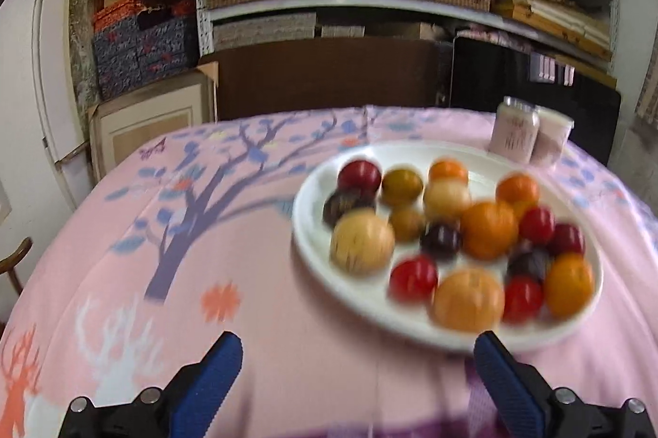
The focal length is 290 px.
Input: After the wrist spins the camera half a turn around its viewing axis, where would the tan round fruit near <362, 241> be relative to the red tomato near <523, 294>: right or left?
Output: right
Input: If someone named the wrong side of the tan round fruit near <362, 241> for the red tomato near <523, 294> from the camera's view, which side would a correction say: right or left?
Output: right
